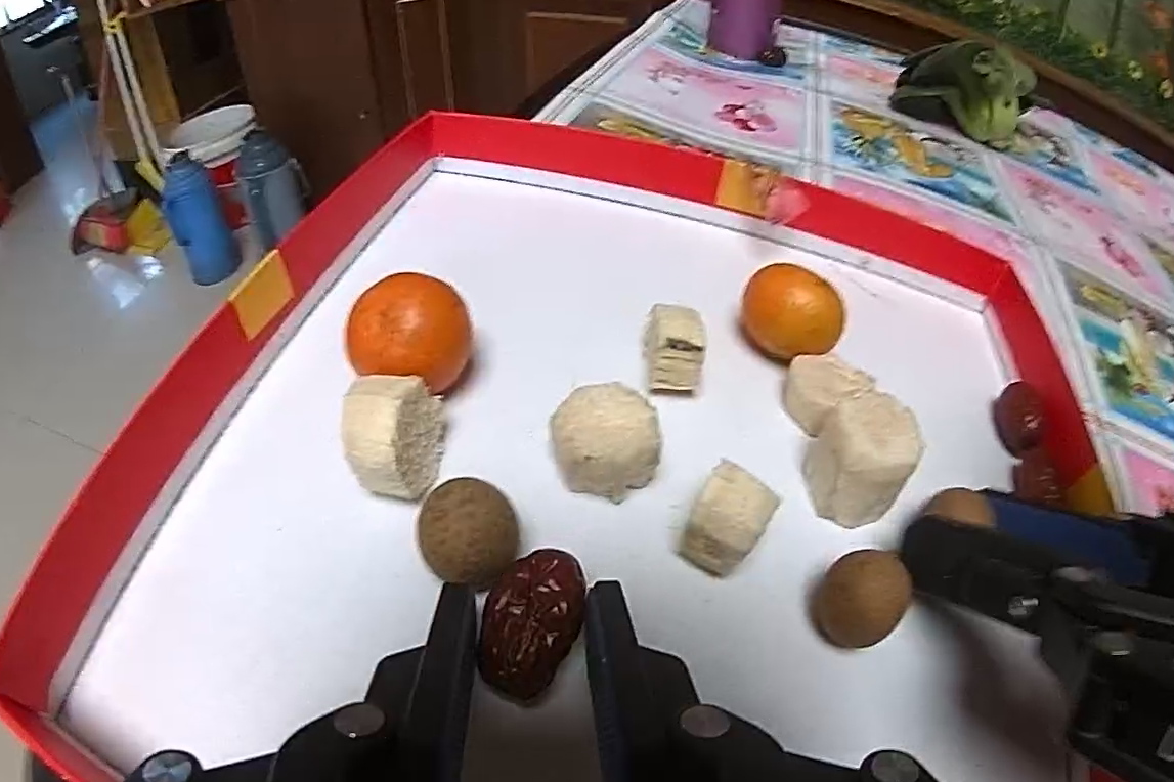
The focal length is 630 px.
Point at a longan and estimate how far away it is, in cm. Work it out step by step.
Position in the image: (469, 531)
Edges: (416, 533), (520, 533)
Apparent span = 520 - 416 = 104 px
Actual span ~ 2.1 cm
Distance = focal length * actual span / apparent span = 630 * 2.1 / 104 = 12.7 cm
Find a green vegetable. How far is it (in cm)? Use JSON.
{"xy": [968, 84], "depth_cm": 31.9}
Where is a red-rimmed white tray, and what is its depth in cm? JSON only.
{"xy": [155, 427], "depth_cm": 13.7}
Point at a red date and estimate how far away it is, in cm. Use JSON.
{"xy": [530, 626], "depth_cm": 11.5}
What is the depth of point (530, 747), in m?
0.114
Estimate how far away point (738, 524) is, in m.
0.123
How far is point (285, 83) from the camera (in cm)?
127.8
